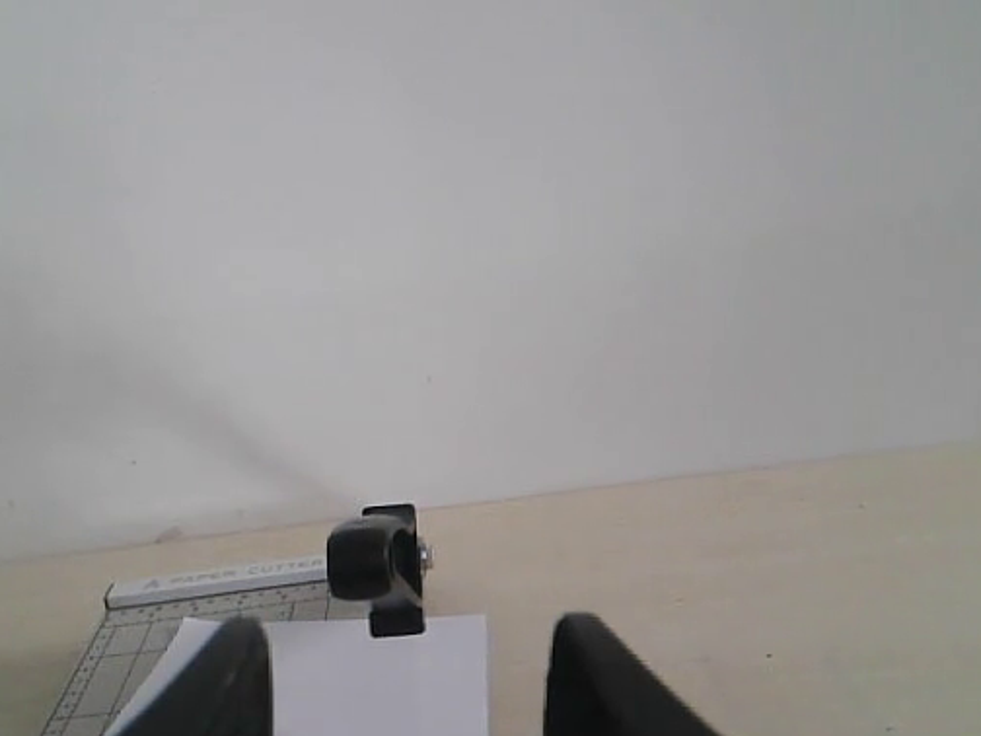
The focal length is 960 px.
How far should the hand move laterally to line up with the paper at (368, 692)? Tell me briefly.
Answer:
Probably 17 mm left.
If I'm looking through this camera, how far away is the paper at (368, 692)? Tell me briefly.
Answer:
Roughly 457 mm.
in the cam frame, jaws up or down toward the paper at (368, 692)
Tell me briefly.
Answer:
Down, in the image.
